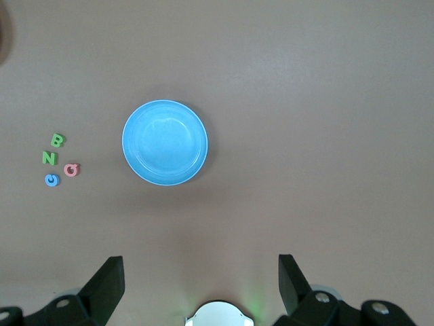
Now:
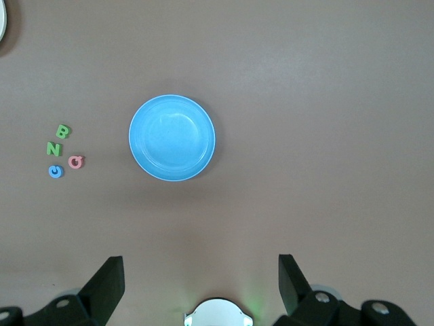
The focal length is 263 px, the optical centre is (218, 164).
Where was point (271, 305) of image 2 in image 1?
[271, 306]
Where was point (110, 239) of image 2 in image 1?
[109, 245]
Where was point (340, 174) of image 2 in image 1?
[335, 173]
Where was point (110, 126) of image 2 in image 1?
[104, 133]
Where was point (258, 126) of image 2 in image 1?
[250, 128]
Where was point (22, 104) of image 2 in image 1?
[17, 115]
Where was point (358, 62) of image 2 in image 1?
[347, 60]
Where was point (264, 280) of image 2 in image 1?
[263, 281]
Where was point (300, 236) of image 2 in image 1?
[297, 235]
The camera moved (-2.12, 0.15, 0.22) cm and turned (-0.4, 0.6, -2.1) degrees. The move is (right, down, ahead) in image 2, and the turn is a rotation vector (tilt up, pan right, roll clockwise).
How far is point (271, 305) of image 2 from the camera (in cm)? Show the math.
Match in image 1: (271, 306)
Lens distortion: small
Corrected for the turn = (271, 306) rotated by (0.4, -0.6, 2.1) degrees = (263, 305)
Disparity in x = 263 - 271 = -8 px, too small to triangulate
Depth ≈ 70.8 cm
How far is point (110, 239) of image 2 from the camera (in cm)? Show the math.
Match in image 1: (109, 245)
Lens distortion: small
Corrected for the turn = (109, 245) rotated by (0.4, -0.6, 2.1) degrees = (103, 239)
Disparity in x = 103 - 110 = -7 px, too small to triangulate
Depth ≈ 68.7 cm
